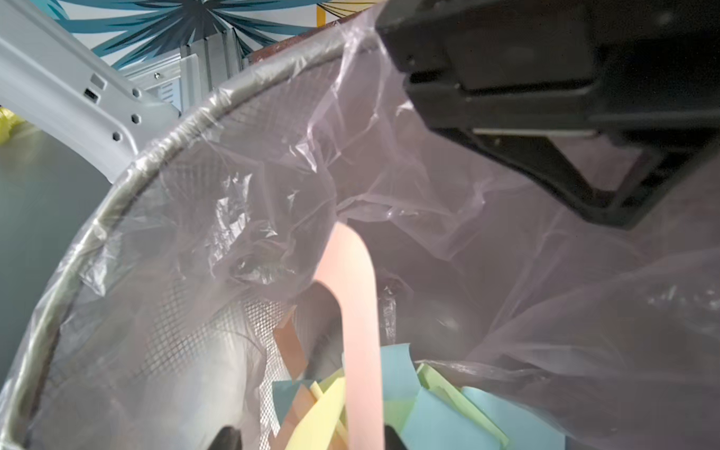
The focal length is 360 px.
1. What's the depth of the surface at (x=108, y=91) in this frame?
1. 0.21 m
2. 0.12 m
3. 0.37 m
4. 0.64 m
1
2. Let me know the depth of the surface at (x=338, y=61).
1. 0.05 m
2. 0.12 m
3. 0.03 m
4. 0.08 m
2
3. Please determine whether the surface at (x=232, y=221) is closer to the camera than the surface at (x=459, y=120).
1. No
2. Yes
1
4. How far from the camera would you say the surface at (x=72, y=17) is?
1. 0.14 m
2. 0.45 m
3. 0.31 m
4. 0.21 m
2
